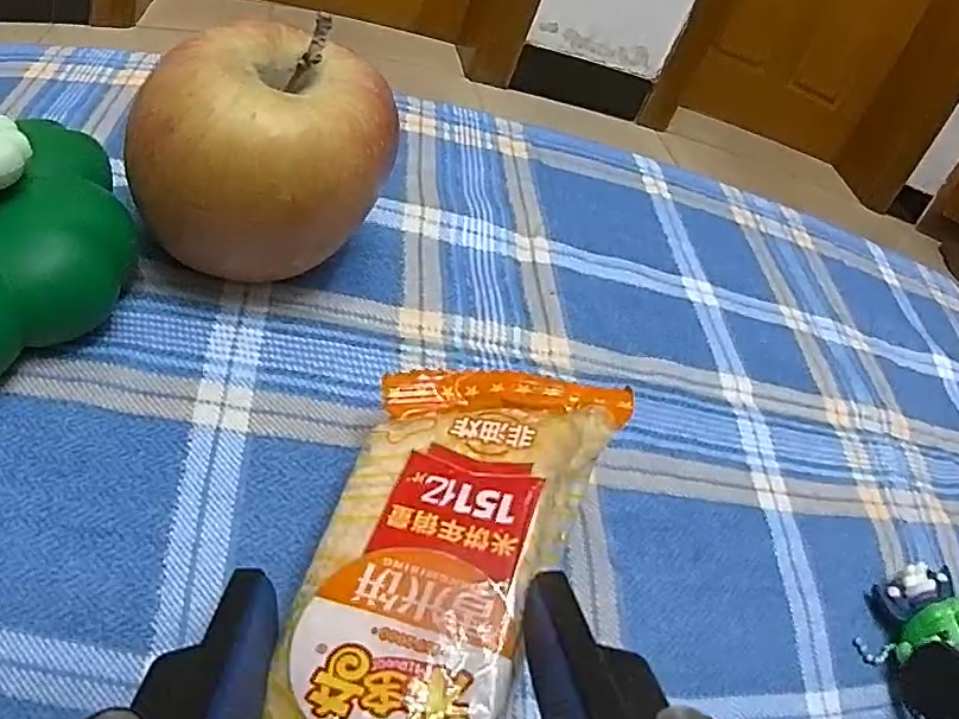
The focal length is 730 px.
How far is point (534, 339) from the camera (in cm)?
20.4
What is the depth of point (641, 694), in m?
0.084
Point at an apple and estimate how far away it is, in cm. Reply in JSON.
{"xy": [254, 172], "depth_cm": 15.3}
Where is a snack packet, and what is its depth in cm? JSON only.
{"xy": [393, 665], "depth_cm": 10.4}
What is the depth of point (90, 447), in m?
0.146
